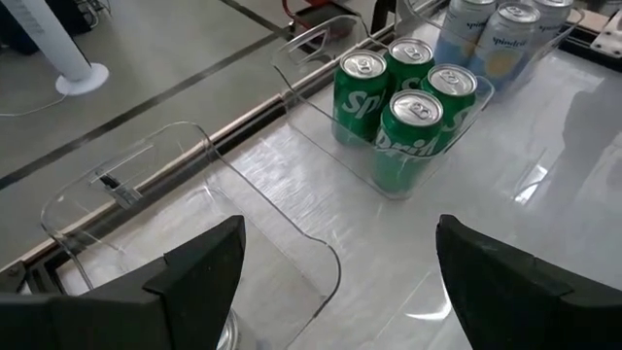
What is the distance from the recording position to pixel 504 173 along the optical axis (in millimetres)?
434

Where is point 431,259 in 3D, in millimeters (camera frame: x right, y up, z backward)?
(138, -95, -367)

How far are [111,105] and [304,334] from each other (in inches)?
78.46

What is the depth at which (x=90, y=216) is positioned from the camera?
377 millimetres

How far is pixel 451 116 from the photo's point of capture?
1.145ft

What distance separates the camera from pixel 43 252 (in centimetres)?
35.8

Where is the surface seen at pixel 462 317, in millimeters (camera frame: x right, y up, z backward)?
(42, -40, -89)

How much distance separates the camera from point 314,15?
2063 mm

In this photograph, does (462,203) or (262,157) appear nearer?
(462,203)

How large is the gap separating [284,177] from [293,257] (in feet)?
0.381

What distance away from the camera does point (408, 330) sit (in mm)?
325

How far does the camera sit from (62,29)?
1716 mm

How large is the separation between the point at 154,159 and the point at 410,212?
350 millimetres

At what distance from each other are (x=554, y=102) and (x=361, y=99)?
1.212 feet

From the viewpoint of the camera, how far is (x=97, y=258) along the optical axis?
372mm

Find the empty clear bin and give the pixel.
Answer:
[194,214]

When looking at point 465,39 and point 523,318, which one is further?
point 465,39

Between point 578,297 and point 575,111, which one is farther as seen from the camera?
point 575,111
